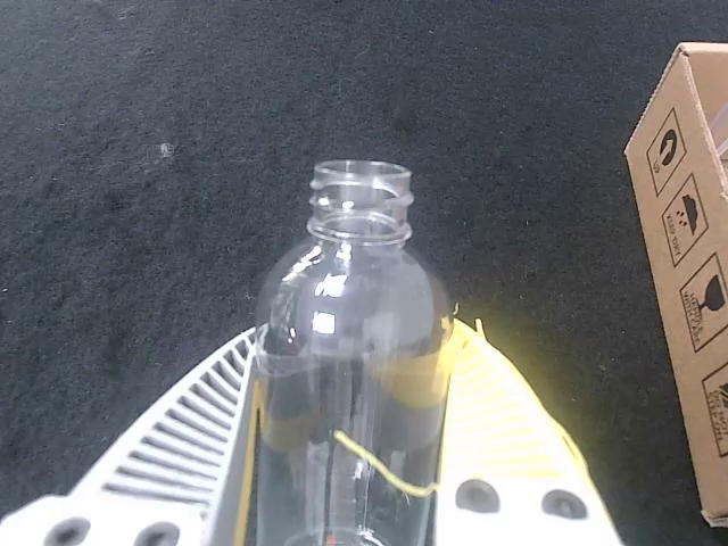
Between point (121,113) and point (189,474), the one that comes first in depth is point (189,474).
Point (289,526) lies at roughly 0.104 metres from the camera.
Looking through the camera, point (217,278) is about 0.209 metres away.
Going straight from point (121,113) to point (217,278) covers 0.123 metres.
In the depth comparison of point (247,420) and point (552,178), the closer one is point (247,420).
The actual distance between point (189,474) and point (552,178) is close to 0.199 metres.
